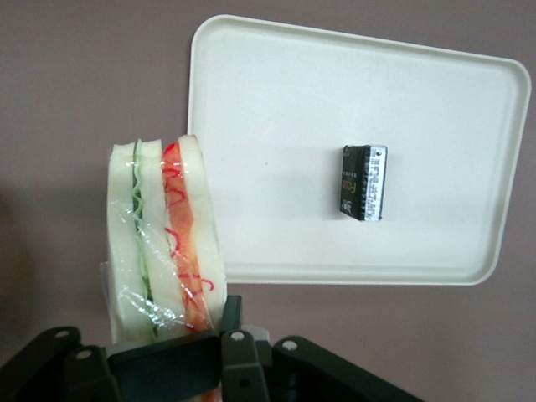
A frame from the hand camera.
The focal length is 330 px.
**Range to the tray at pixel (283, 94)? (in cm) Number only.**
33.6

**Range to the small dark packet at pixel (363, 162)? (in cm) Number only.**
30.9

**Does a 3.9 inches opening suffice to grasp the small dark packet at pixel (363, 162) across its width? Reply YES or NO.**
YES

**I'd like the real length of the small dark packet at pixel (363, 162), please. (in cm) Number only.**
7.2

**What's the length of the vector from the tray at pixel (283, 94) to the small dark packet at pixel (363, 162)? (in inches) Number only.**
4.3

